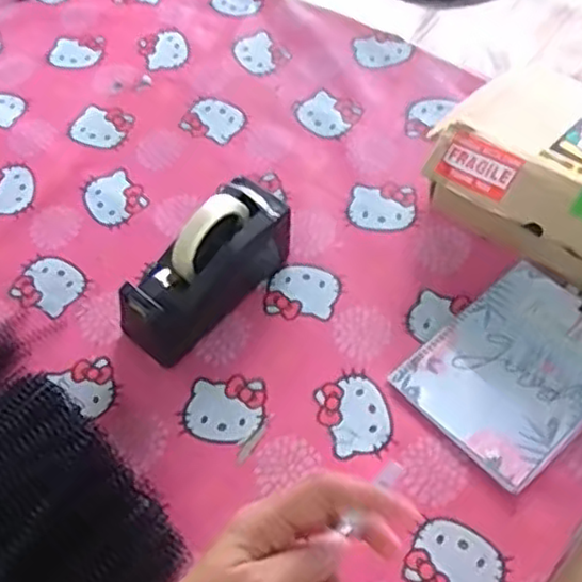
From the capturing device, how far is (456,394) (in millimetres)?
783

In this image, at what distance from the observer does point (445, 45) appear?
180.6 cm

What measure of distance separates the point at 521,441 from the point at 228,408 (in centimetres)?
29.0

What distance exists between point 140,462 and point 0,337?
0.222m

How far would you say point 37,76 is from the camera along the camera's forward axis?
1.094 m

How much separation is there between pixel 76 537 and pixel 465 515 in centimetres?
36.3

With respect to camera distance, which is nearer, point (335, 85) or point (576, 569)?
point (576, 569)

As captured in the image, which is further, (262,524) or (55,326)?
(55,326)

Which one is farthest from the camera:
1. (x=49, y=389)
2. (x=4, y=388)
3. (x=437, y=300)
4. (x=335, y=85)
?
(x=335, y=85)

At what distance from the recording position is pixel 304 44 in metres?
1.127

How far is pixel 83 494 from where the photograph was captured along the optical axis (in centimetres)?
64.4

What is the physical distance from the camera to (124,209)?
0.930 m

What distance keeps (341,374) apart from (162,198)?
33.7 cm

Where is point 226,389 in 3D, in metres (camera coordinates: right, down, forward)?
(-0.071, 0.105, 0.783)

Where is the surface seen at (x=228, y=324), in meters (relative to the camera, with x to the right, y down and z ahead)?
(-0.072, 0.038, 0.830)

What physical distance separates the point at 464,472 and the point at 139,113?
63.7cm

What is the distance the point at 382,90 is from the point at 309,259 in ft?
1.048

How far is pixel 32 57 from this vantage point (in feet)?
3.650

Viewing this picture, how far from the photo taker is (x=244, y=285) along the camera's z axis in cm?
79.9

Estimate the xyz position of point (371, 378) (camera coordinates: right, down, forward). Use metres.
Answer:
(0.082, 0.093, 0.797)

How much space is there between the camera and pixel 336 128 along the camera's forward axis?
101.4 centimetres

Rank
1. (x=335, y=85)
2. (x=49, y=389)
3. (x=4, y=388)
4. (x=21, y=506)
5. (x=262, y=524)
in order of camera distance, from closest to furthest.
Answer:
(x=262, y=524), (x=21, y=506), (x=49, y=389), (x=4, y=388), (x=335, y=85)

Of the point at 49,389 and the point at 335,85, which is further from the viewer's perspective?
the point at 335,85
